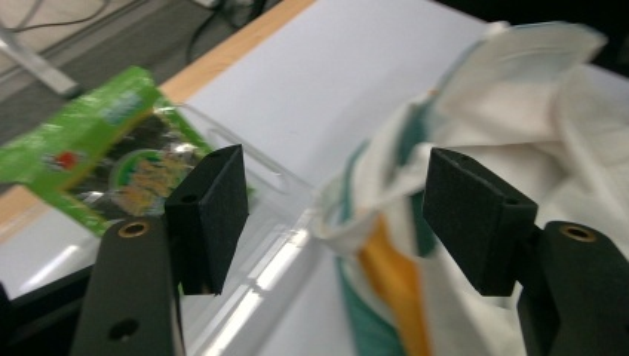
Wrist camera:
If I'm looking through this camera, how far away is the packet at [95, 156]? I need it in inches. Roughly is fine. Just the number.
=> 9
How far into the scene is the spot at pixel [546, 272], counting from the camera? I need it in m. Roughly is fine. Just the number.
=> 0.06
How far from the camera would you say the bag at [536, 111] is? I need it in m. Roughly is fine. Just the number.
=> 0.32
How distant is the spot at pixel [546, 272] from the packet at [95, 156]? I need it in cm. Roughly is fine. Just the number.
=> 25
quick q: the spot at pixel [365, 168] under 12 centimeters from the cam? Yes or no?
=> No
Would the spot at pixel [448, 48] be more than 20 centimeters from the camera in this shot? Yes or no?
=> Yes
